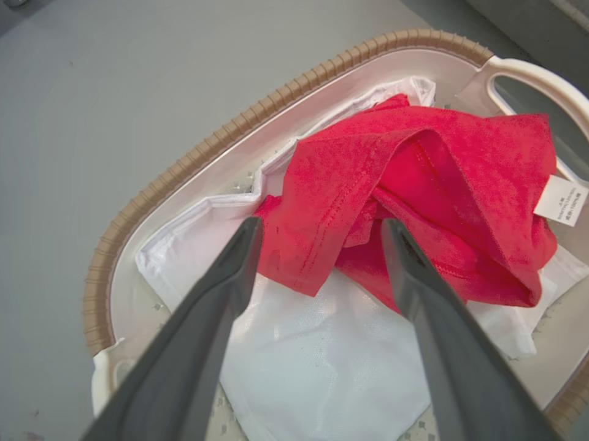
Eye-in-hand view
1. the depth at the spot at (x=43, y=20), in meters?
approximately 0.360 m
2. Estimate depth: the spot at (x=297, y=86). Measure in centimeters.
approximately 19.4 cm
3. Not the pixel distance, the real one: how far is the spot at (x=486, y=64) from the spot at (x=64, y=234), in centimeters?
approximately 40.4 cm
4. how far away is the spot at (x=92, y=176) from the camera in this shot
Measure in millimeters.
approximately 325 mm
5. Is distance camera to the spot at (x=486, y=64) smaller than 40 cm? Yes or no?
yes
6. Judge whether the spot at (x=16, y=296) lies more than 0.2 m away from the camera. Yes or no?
yes
